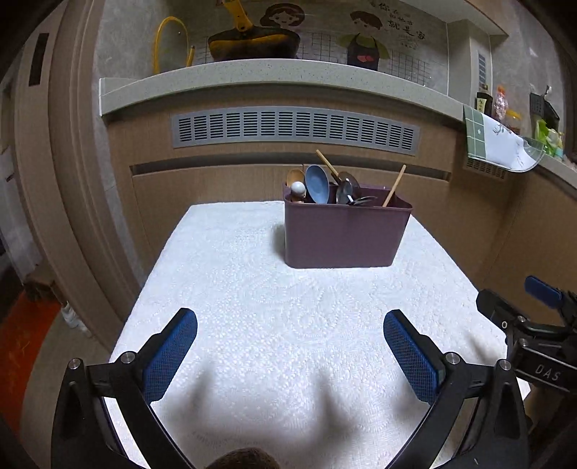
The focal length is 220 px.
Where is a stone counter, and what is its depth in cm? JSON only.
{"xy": [252, 77], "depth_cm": 34.6}
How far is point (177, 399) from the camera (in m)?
0.154
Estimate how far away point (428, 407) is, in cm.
14.6
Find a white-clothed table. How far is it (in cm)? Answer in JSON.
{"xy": [252, 307], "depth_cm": 26.5}
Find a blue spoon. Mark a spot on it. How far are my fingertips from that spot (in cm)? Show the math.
Where the fingertips would meet: pixel (288, 301), depth: about 13.1 cm
Blue spoon: pixel (316, 183), depth: about 32.3 cm
Ahead = object depth - fingertip depth = 32.3 - 13.1 = 19.2 cm
Right of the fingertips: about 4.2 cm
Down from the fingertips: about -12.6 cm
Straight-line distance = sqrt(ahead^2 + right^2 + down^2) = sqrt(19.2^2 + 4.2^2 + (-12.6)^2) = 23.3 cm
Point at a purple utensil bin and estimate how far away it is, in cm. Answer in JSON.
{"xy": [344, 235], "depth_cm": 29.9}
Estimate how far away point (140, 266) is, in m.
0.601
